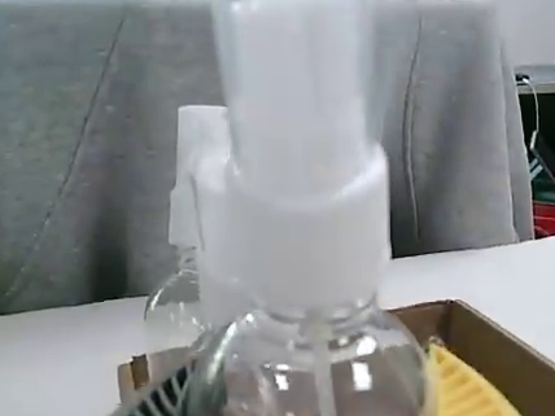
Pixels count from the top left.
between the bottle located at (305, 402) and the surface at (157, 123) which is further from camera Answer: the surface at (157, 123)
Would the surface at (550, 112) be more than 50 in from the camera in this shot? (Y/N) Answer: Y
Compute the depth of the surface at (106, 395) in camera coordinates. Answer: It's 31.5 cm away.
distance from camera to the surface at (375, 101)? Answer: Roughly 44.6 cm from the viewpoint.
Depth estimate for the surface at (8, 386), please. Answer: Looks like 32.8 cm.
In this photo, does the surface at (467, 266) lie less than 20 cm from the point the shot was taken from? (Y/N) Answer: N
